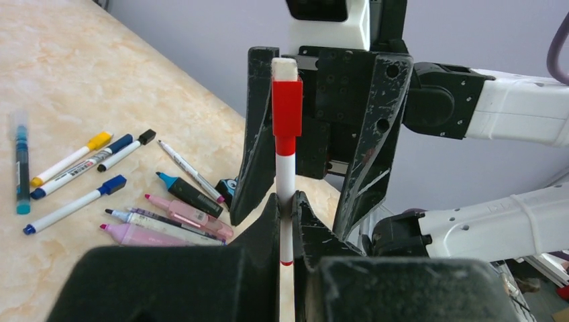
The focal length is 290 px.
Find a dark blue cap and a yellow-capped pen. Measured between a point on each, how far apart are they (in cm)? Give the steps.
Dark blue cap: at (115, 184), depth ≈ 33.0 cm
Yellow-capped pen: at (99, 141), depth ≈ 36.0 cm
Offset across the image ≈ 6.4 cm
Depth offset = 36.0 - 33.0 = 3.0 cm
Distance = √(offset across the image² + depth offset²) = √(6.4² + 3.0²) = 7.1 cm
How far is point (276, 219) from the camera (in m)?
0.106
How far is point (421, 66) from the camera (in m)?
0.273
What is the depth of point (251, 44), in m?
0.628
